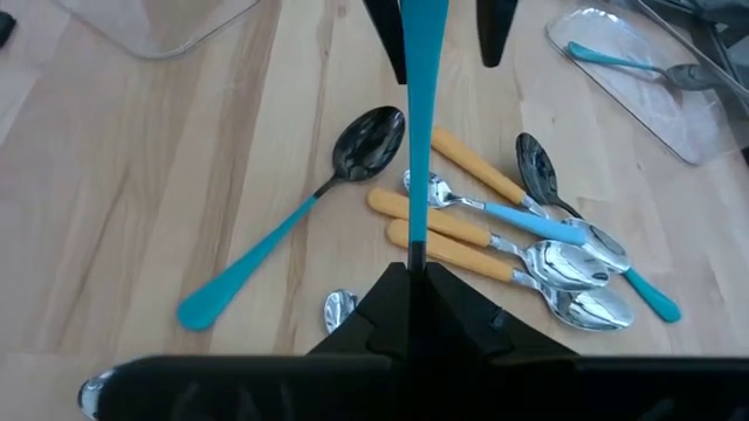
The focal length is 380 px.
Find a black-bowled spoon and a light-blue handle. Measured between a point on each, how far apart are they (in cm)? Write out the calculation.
Black-bowled spoon: pixel (370, 139), depth ~ 27.5 cm
Light-blue handle: pixel (547, 228), depth ~ 29.8 cm
Difference in the image plane ~ 15.5 cm
Depth difference = 29.8 - 27.5 = 2.3 cm
Distance = sqrt(difference in the image plane**2 + depth difference**2) = sqrt(15.5**2 + 2.3**2) = 15.7 cm
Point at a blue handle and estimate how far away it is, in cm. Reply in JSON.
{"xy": [659, 302], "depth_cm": 31.1}
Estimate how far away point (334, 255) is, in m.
0.254
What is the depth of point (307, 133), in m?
0.286
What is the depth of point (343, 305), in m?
0.229
